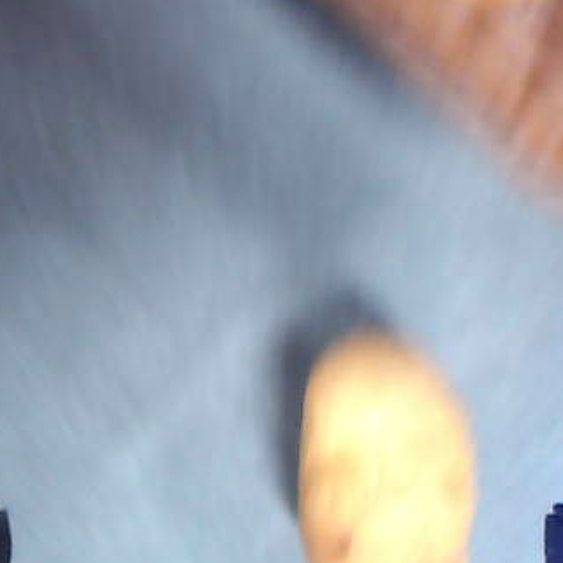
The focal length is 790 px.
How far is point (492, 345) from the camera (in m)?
0.300
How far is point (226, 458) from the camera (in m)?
0.294
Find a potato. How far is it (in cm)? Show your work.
Pixel: (385, 479)
Edge pixels: (300, 476), (474, 484)
Apparent size = sqrt((474 - 300)^2 + (484 - 476)^2) = 174 px
Actual size ≈ 5.7 cm
Depth = focal length * actual size / apparent size = 790 * 5.7 / 174 = 25.9 cm
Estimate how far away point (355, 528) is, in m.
0.241
